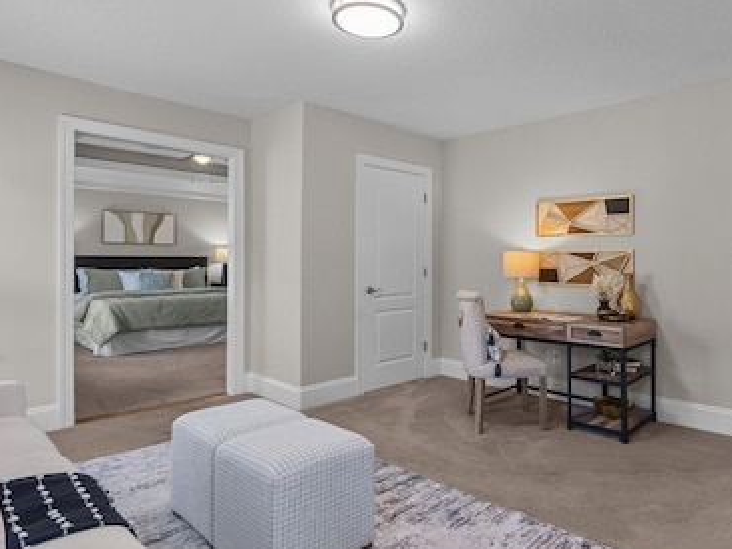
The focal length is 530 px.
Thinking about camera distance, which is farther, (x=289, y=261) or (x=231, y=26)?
(x=289, y=261)

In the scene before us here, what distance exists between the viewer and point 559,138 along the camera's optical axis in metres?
4.12

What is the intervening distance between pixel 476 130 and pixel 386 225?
121cm

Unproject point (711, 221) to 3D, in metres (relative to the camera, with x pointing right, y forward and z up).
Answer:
(2.34, 3.20, 0.36)

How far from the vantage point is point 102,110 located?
159 inches

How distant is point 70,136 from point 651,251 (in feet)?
13.4

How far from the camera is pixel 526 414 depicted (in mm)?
3765

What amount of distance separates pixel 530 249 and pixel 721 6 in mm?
2394

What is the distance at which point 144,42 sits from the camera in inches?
127

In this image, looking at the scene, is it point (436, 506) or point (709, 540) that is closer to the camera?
point (709, 540)

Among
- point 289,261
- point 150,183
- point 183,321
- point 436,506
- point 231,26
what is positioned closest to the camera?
point 436,506

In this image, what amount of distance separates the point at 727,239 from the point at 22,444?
386cm

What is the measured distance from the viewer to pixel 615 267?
3.73 metres

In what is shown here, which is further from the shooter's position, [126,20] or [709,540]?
[126,20]

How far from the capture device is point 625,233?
3.67 metres

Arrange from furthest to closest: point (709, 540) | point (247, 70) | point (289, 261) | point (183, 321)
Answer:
1. point (183, 321)
2. point (289, 261)
3. point (247, 70)
4. point (709, 540)

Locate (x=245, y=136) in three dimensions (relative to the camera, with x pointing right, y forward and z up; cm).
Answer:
(-97, 474, 119)

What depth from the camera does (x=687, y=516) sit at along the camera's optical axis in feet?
7.08

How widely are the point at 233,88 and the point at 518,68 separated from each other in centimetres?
202

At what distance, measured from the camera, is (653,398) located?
341 centimetres

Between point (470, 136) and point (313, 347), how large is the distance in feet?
7.93

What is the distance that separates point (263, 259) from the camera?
4651 millimetres

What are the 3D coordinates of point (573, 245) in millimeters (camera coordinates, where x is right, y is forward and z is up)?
(1695, 4023, 234)
